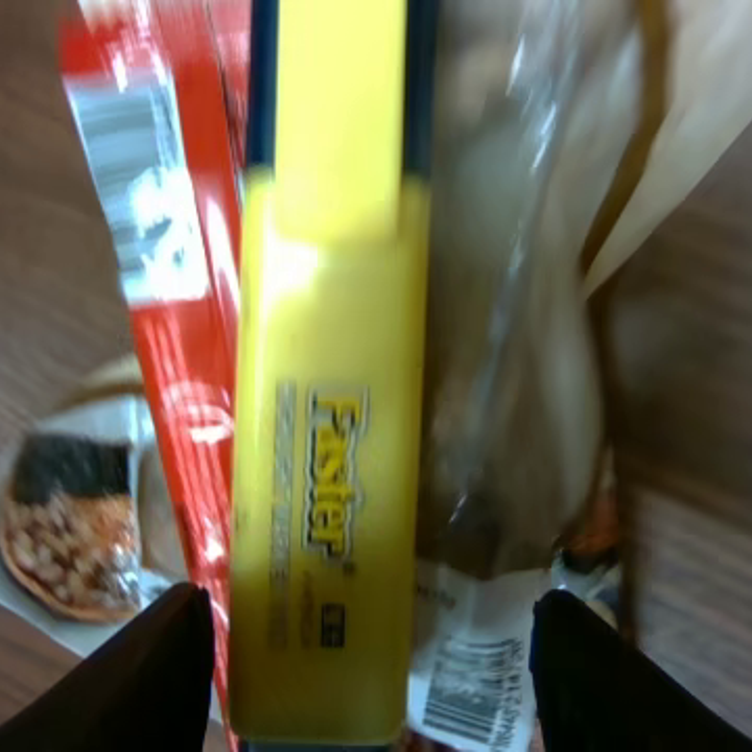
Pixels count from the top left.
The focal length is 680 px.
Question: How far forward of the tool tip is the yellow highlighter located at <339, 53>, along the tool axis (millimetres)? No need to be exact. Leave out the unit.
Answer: 19

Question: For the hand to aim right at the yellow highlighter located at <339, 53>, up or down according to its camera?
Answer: up

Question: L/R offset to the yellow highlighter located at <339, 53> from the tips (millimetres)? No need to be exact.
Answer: 5 left

